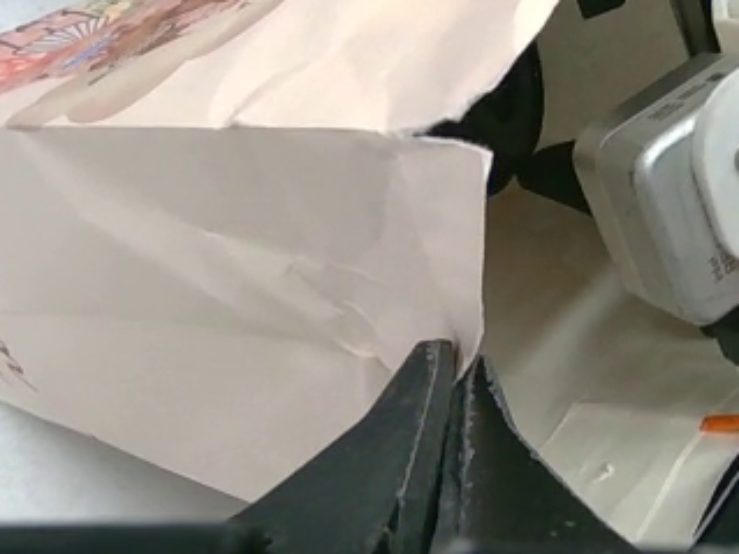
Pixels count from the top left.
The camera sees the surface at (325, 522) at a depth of 8.0 cm.
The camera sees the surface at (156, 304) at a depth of 21.3 cm.
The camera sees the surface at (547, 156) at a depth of 32.2 cm.
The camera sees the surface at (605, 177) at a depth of 17.7 cm.
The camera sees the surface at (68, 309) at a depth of 24.6 cm.
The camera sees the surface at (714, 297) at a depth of 16.6 cm.
